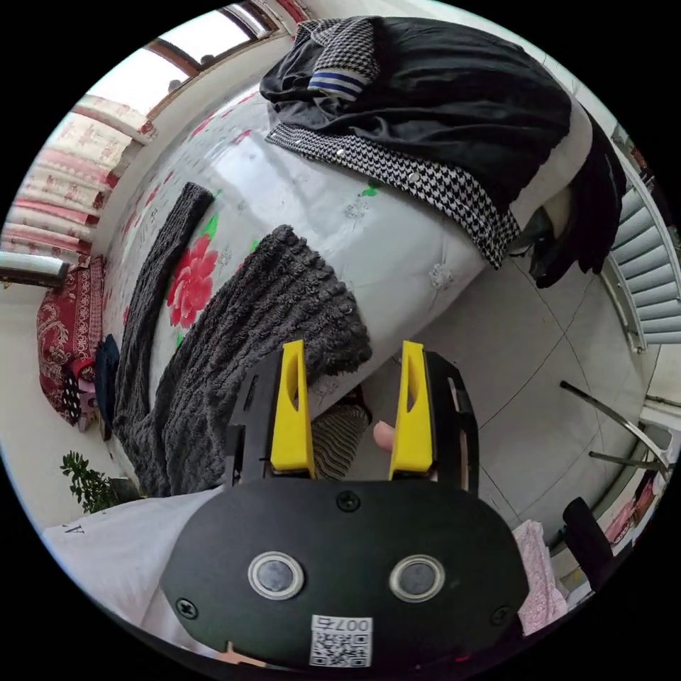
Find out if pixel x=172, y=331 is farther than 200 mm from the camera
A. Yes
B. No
A
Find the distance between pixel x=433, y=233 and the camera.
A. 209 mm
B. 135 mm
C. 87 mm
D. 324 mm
A
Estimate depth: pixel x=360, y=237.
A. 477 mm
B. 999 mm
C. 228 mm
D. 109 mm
C
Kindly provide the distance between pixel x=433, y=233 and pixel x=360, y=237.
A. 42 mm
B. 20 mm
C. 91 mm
C
